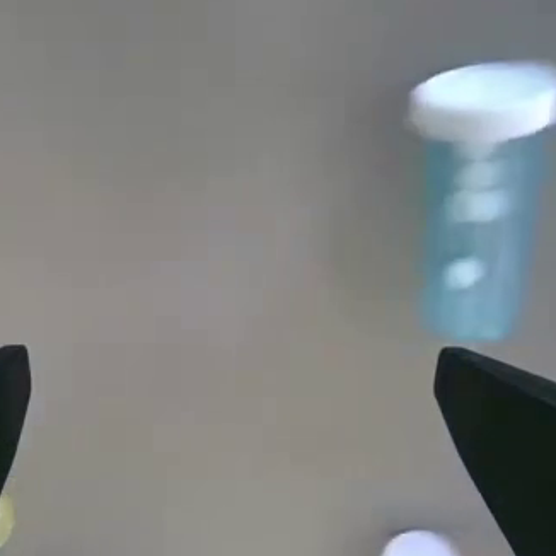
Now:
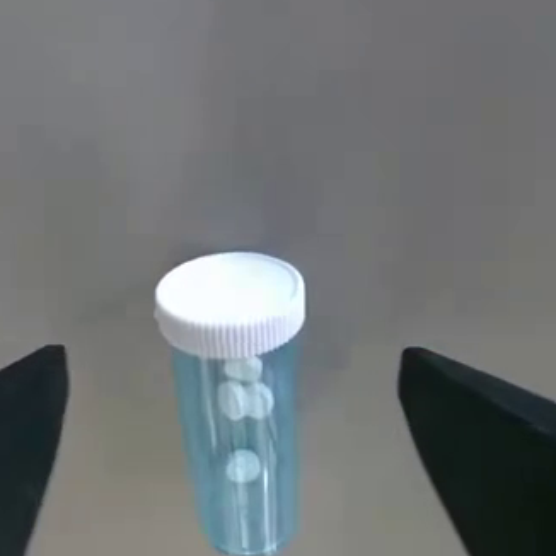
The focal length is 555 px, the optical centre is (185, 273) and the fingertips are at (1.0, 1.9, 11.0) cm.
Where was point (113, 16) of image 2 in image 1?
out of view
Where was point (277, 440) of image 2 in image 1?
[512, 236]
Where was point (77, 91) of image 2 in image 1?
out of view
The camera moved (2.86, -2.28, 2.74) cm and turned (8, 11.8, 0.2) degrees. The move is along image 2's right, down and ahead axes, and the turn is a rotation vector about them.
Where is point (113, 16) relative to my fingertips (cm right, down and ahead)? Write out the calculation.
Match in image 1: out of view, so can't triangulate
Estimated depth ≈ 9.6 cm
Right of the camera = (x − centre x) × depth / focal length = (113 − 185) × 9.6 / 555 = -1.2 cm
Down from the camera = (y − centre y) × depth / focal length = (16 − 273) × 9.6 / 555 = -4.4 cm
Offset = (right, down, depth) − fingertips = (-1.2, -4.4, 9.6) − (1.0, 1.9, 11.0) = (-2.2, -6.3, -1.4) cm
Between the fingers? no
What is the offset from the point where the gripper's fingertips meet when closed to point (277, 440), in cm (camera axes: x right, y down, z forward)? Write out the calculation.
Match in image 1: (512, 236)
Lens distortion: small
Corrected for the turn = (512, 236) rotated by (-8, -11.8, -0.2) degrees = (373, 313)
Shift in y = 313 − 440 = -127 px
Pixels from centre = 313 − 273 = 40 px
Depth = (focal length × move down − pixels from centre × move ahead) / shift = (555 × (-2.28) − 40 × 2.74) / (-127) = (-1265.4 − 109.6) / (-127) = -1375 / (-127) = 10.8 cm
Right of the camera = (x − centre x) × depth / focal length = (277 − 185) × 10.8 / 555 = 1.8 cm
Down from the camera = (y − centre y) × depth / focal length = (440 − 273) × 10.8 / 555 = 3.2 cm
Offset = (right, down, depth) − fingertips = (1.8, 3.2, 10.8) − (1.0, 1.9, 11.0) = (0.8, 1.3, -0.2) cm
Between the fingers? maybe
